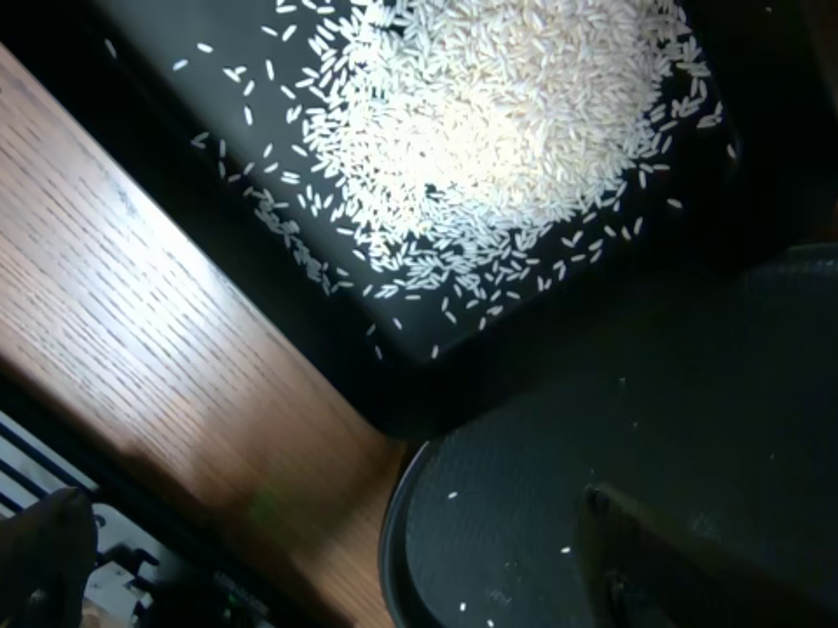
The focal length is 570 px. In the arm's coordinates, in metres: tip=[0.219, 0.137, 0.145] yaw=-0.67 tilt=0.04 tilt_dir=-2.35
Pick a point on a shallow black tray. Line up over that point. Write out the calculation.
Shallow black tray: at (762, 201)
Spot straight below the gripper: (337, 217)
Gap right in the picture ~ 0.168 m
Gap up in the picture ~ 0.012 m
Picture right, in the arm's axes = (cos(yaw), sin(yaw)) = (cos(-0.67), sin(-0.67)) = (0.784, -0.621)
Picture up, in the arm's axes = (-sin(yaw), cos(yaw)) = (0.621, 0.784)
Move = gap right * picture right + gap up * picture up = 0.168 * (0.784, -0.621) + 0.012 * (0.621, 0.784) = (0.139, -0.095) m
Goal = tip + move = (0.219, 0.137) + (0.139, -0.095) = (0.358, 0.042) m
Length of the move = sqrt(0.139**2 + (-0.095)**2) = 0.168 m
Lined up already (within 0.02 m)? 0.168 >= 0.02, so no
